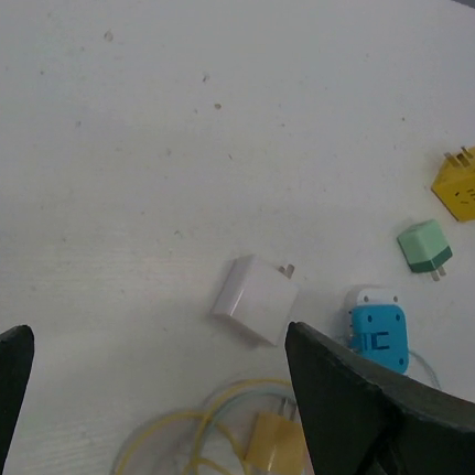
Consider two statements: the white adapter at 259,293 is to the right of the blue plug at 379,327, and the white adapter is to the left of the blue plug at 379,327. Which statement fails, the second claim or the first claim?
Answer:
the first claim
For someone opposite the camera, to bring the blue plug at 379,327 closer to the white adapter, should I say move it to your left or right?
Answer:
right
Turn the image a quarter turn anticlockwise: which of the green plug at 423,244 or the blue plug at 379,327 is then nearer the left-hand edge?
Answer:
the green plug
